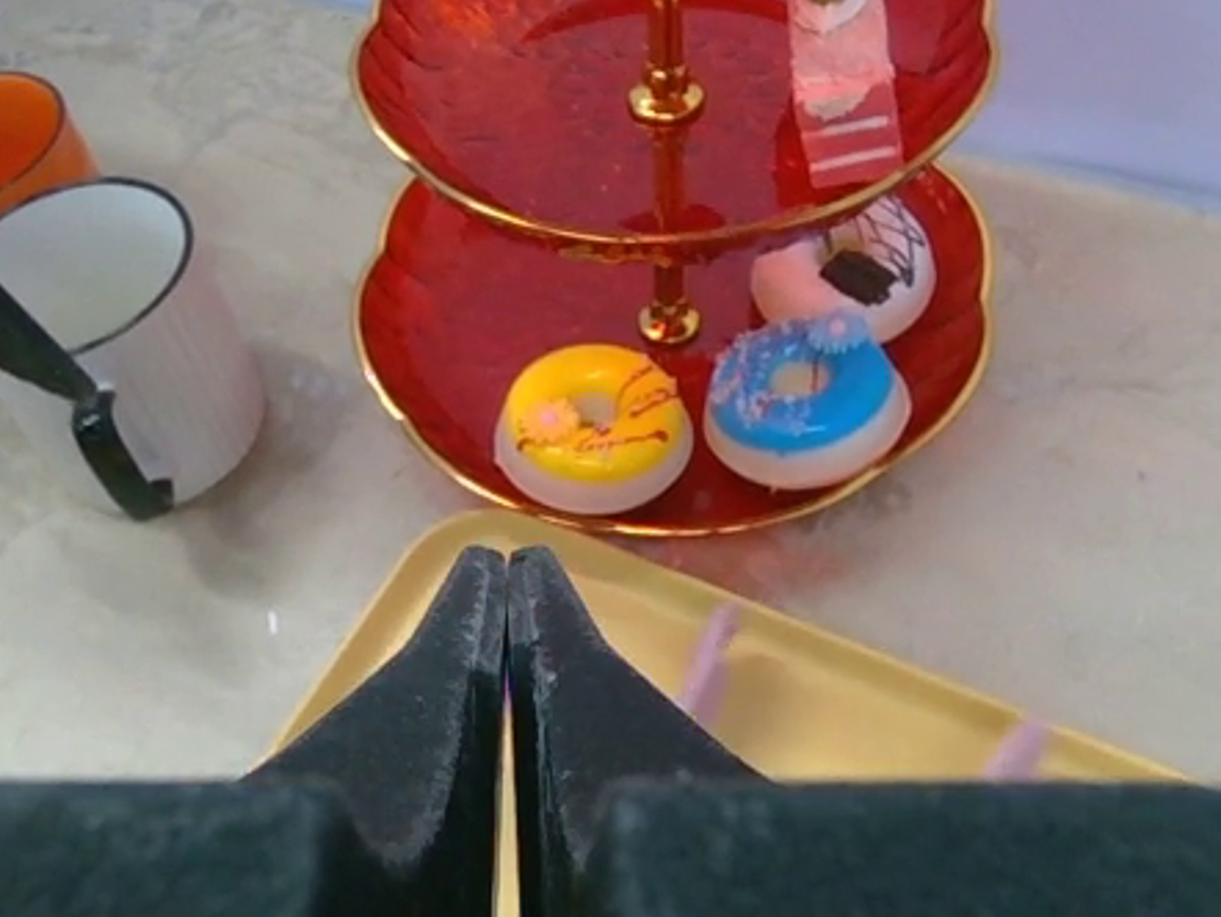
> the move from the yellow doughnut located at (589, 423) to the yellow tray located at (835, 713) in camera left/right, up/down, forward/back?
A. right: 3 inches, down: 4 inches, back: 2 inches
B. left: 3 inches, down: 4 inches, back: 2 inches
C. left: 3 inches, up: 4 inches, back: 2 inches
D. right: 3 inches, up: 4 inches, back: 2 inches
A.
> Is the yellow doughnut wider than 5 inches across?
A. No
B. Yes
A.
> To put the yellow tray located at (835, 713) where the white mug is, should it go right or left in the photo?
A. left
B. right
A.
